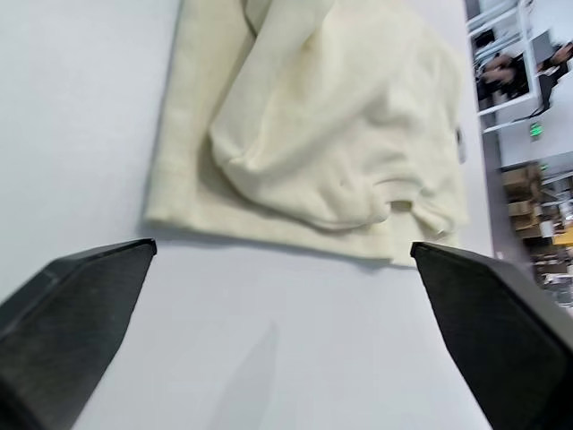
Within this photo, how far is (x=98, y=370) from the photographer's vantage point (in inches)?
2.69

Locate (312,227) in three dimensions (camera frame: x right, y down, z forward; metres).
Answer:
(0.015, -0.002, 0.148)

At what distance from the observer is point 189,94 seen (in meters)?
0.109

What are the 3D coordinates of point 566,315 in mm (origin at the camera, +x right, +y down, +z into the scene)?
(55, 17, 52)

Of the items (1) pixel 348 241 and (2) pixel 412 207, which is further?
(2) pixel 412 207

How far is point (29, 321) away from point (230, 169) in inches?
3.15

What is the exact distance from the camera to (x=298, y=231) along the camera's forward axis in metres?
0.140

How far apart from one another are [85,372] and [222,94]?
10.8cm

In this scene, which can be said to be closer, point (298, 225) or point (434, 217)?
point (298, 225)

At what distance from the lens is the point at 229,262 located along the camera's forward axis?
0.117m

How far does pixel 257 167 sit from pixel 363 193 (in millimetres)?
85

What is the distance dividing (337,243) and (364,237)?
0.029 metres

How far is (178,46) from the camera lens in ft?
0.361

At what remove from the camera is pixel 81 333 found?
0.207 ft

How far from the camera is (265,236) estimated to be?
127mm

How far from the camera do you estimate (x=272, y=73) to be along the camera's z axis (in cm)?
13.0

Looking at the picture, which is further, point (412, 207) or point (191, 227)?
point (412, 207)

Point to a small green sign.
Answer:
(536, 130)
